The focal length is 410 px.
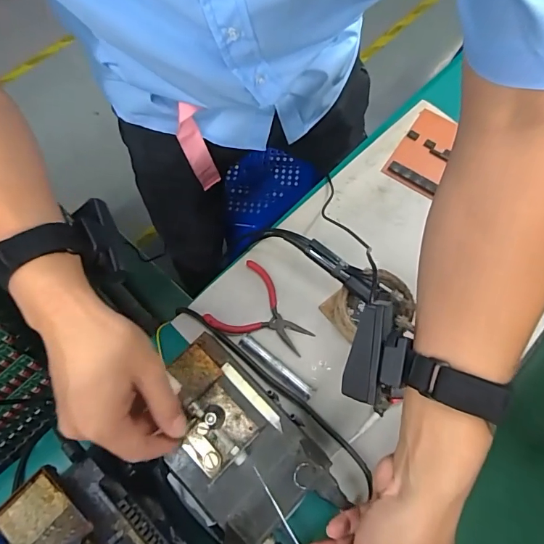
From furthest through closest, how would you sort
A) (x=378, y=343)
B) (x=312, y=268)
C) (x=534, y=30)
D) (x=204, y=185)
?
1. (x=204, y=185)
2. (x=312, y=268)
3. (x=378, y=343)
4. (x=534, y=30)

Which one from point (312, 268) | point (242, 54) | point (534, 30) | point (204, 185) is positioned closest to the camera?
point (534, 30)

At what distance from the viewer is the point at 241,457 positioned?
37.3 cm

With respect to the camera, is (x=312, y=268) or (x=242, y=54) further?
(x=312, y=268)

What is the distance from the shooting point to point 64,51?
1388 mm

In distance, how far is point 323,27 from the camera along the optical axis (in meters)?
0.386

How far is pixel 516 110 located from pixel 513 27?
0.047 m

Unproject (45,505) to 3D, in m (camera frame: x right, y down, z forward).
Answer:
(-0.193, 0.199, 0.345)

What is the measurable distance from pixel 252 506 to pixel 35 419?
1.508ft

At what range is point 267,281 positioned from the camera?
0.512 metres

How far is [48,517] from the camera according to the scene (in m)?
0.345

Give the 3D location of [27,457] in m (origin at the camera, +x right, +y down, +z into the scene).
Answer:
(-0.268, 0.202, 0.443)

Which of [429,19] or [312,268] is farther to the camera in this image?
[429,19]

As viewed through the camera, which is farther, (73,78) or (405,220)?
(73,78)

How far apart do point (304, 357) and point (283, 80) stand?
1.024ft

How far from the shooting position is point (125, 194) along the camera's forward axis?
1.474 m

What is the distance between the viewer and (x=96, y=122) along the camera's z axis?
1436mm

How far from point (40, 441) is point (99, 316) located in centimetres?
26.8

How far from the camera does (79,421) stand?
274mm

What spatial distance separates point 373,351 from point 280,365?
0.661 feet

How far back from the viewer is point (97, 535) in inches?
13.54

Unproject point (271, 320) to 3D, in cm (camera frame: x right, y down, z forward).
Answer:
(-0.1, 5.8, 49.6)

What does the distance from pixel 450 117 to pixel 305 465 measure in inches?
19.96
